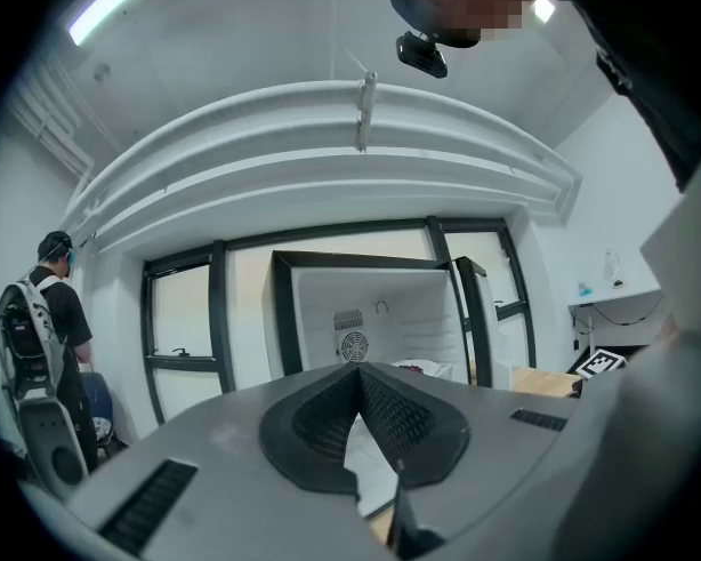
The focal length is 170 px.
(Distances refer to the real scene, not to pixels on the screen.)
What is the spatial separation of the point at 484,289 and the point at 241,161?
1294 mm

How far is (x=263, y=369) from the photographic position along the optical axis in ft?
3.333

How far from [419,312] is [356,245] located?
871 millimetres

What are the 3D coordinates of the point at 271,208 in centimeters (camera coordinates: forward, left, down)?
(92.5, 46.8, -42.4)

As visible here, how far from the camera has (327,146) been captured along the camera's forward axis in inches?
30.12

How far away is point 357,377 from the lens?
10.2 cm

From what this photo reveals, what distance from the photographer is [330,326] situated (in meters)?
0.428

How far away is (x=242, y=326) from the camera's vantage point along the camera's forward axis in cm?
106.4

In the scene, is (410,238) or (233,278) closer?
(233,278)

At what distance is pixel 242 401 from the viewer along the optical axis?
0.201ft

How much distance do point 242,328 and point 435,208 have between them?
1.626 metres

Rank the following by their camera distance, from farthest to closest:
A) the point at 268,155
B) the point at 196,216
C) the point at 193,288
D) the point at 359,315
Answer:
the point at 193,288, the point at 196,216, the point at 268,155, the point at 359,315

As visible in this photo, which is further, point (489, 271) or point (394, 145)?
point (489, 271)

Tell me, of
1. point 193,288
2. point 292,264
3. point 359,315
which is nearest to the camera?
point 292,264

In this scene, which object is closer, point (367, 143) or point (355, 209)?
point (367, 143)

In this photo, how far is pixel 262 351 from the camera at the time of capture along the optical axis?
1042mm

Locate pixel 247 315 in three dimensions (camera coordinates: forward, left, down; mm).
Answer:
(1081, 712, 244)

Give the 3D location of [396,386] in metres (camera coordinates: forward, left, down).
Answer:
(0.077, -0.023, 0.054)

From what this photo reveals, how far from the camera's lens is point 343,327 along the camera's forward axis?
44.6cm

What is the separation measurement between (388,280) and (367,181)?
92.2 cm

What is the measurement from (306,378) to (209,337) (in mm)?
1405

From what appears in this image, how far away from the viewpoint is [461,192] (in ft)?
3.432

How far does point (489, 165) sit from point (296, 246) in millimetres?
1611
